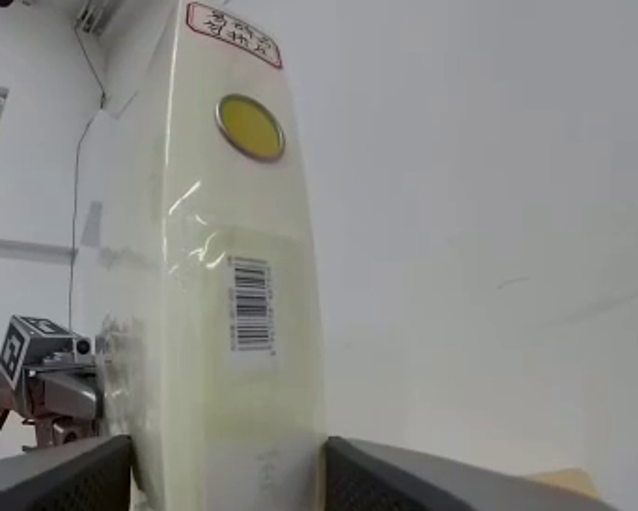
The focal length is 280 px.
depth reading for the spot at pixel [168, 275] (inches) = 3.1
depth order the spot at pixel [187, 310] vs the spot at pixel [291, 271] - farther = spot at pixel [291, 271]
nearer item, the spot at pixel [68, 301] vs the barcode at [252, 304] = barcode at [252, 304]
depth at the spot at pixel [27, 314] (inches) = 22.6
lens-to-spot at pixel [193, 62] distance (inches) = 4.1
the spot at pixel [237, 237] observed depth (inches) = 3.8
